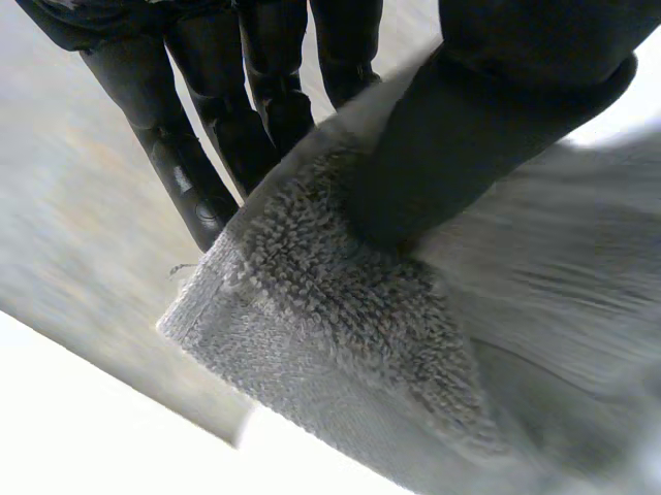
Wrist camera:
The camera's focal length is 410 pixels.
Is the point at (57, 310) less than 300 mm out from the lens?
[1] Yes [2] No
2
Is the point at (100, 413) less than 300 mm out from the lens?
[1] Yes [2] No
2
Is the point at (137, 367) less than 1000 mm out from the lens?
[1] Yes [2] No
1
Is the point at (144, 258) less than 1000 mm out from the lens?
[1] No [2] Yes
2
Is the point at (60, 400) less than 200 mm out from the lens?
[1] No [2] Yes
1
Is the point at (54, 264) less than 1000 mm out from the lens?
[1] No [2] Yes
2
